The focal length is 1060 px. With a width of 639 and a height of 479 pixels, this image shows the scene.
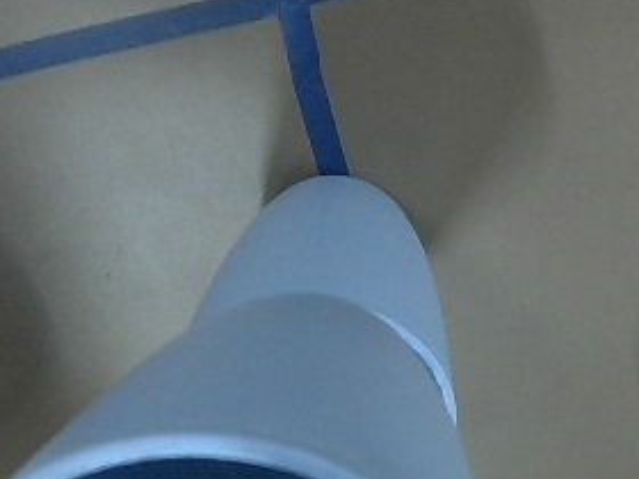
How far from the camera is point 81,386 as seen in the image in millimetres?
414

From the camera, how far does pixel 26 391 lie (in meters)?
0.417

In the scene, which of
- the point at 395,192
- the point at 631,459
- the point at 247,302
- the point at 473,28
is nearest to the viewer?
the point at 247,302

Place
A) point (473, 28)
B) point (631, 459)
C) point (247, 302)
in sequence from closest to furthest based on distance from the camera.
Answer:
1. point (247, 302)
2. point (473, 28)
3. point (631, 459)

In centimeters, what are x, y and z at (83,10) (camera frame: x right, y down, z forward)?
(-7.4, -7.3, 34.5)

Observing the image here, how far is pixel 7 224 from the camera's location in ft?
1.256

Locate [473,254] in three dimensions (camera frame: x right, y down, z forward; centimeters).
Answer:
(5.5, 0.5, 37.5)

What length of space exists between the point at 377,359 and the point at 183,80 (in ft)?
0.628

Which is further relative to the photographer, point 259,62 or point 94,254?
point 94,254

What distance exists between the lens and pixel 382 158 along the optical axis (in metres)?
0.361

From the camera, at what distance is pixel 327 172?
36.4cm

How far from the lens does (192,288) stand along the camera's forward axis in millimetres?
390

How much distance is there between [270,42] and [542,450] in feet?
0.631

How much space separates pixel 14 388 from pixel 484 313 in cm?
18.2

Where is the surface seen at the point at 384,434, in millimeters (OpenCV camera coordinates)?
(9, 27, 145)

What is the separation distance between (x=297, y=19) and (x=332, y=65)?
0.018 m

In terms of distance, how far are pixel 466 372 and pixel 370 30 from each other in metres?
0.137

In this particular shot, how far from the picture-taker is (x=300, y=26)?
0.342 metres

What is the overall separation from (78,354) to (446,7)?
189 mm

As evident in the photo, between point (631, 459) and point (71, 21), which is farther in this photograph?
point (631, 459)

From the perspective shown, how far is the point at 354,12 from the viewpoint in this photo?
33.8 centimetres

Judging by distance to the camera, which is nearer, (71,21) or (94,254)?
(71,21)

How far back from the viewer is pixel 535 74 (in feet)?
1.124
